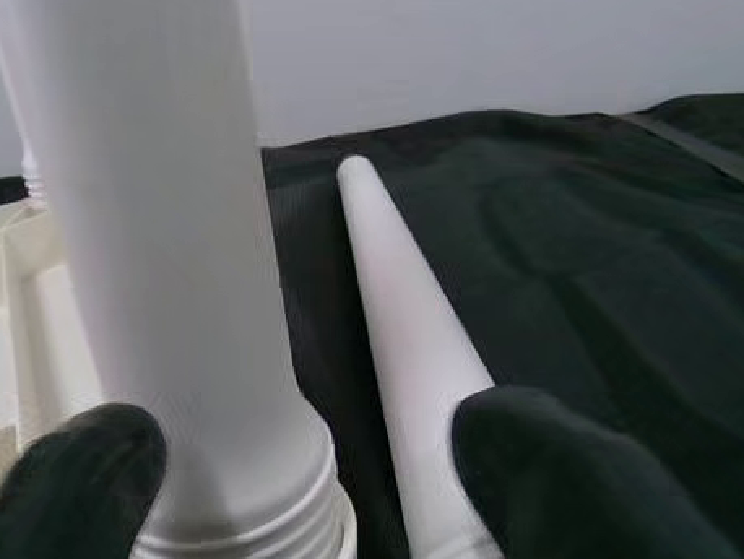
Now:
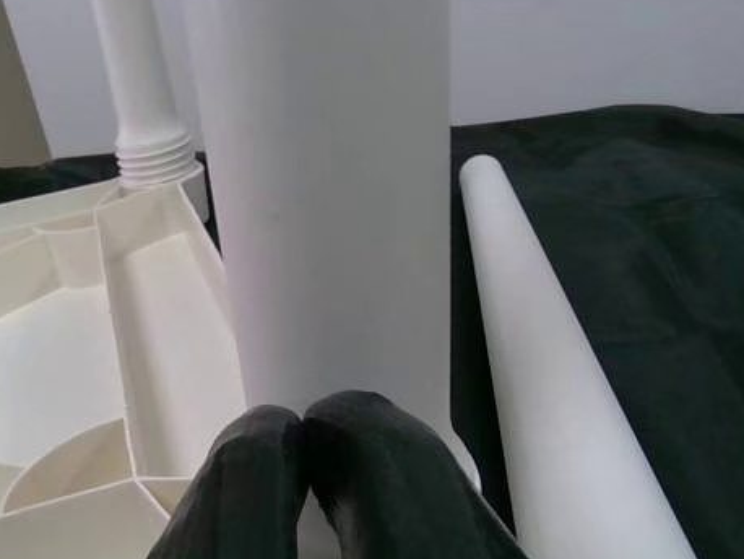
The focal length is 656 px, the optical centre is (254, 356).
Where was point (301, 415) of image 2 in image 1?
moved
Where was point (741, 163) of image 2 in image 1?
[568, 149]
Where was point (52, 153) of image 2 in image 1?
out of view
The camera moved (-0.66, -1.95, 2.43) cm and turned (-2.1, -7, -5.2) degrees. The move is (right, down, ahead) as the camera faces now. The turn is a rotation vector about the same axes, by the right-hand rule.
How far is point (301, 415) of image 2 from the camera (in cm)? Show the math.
Same point in image 1: it moved, so can't triangulate
Depth ≈ 11.1 cm
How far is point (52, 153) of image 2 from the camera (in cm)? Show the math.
Same point in image 1: out of view, so can't triangulate
Depth ≈ 54.2 cm
